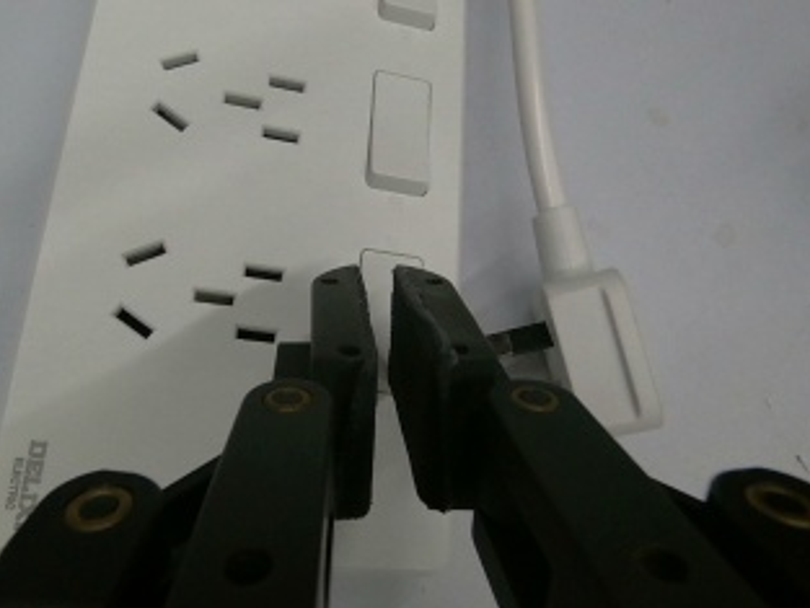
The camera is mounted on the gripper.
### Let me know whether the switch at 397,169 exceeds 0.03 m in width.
No

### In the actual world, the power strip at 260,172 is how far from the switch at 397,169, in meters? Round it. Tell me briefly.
Somewhere around 0.03 m.

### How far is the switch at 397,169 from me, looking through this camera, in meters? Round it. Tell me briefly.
Its depth is about 0.12 m.

